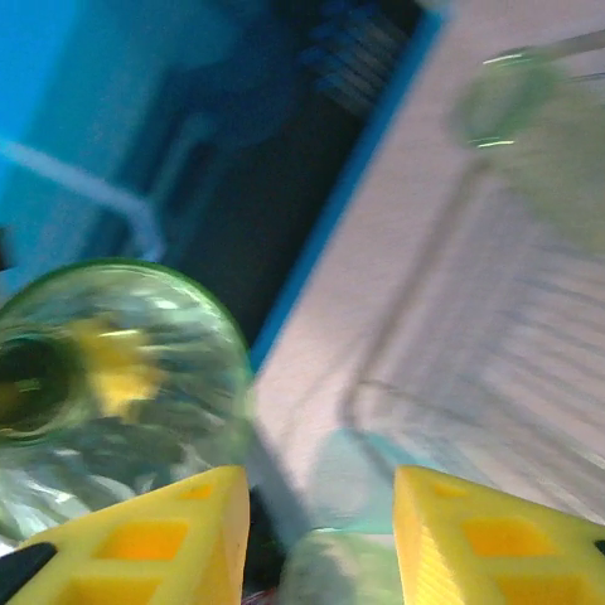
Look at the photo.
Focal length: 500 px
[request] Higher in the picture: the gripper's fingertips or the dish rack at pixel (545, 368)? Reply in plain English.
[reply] In the picture, the dish rack at pixel (545, 368) appears higher than the gripper's fingertips.
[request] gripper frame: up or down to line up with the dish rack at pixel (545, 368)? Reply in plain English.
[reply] The gripper should go down.
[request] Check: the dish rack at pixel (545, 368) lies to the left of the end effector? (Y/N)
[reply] N
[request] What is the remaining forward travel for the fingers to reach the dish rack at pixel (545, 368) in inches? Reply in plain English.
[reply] 9.9 in or so.
